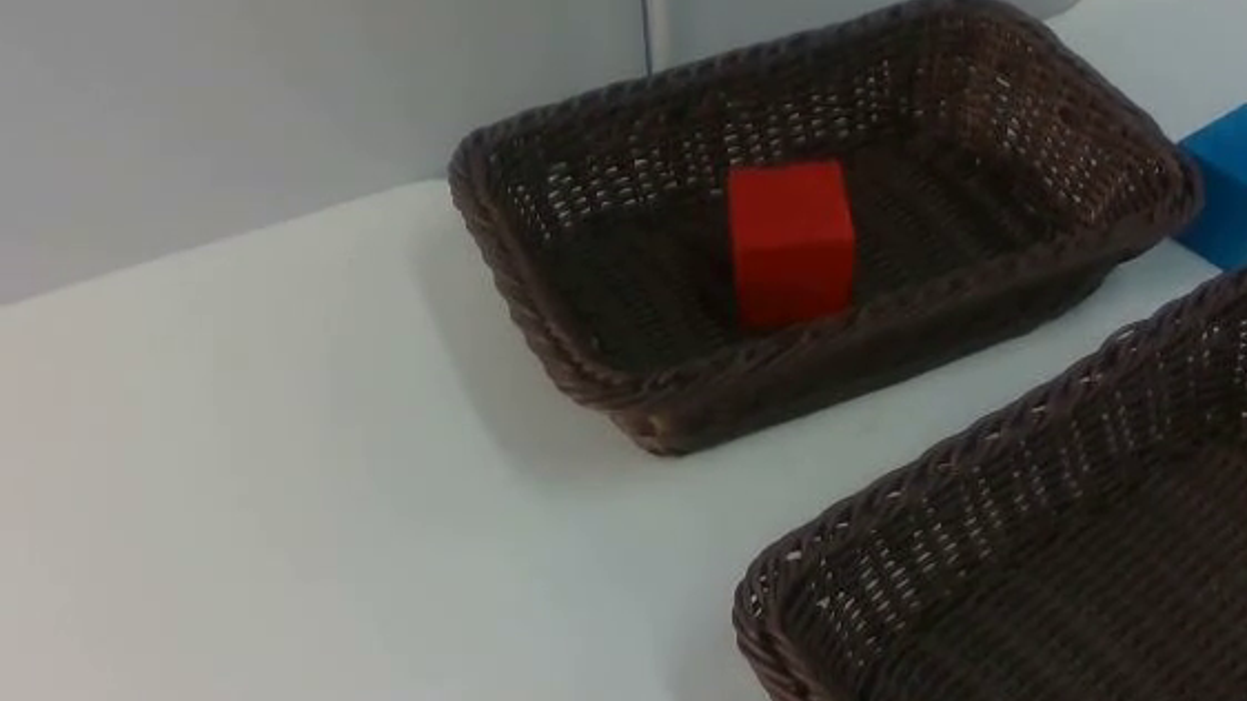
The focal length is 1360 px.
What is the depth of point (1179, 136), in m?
0.709
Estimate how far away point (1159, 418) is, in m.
0.543
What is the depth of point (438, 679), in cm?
51.1
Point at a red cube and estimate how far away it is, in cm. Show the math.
Pixel: (791, 220)
Opposite edges: (732, 250), (853, 239)
Apparent span = √((853 − 732)² + (250 − 239)²) = 121 px
Real span ≈ 5.0 cm
Distance from the camera = focal length × real span / apparent span = 1360 × 5.0 / 121 = 56.2 cm
